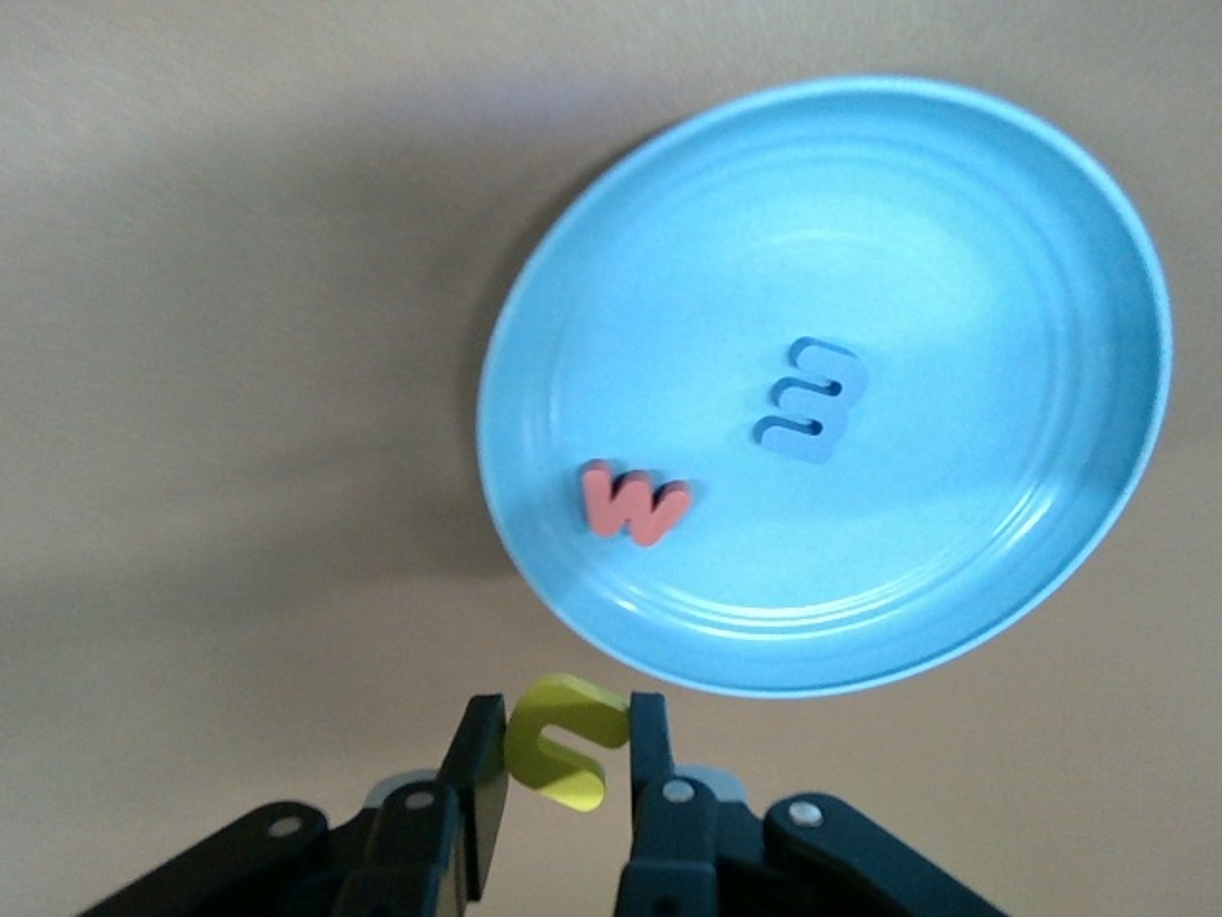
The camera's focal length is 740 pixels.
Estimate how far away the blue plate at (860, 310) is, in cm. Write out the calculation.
Real span ≈ 19.3 cm
Edges: (487, 499), (1161, 275)
Apparent span = √((1161 − 487)² + (499 − 275)²) = 710 px
Depth = focal length × real span ÷ apparent span = 740 × 19.3 ÷ 710 = 20.1 cm
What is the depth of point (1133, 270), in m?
0.193
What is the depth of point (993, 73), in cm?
19.0
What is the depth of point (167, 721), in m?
0.304
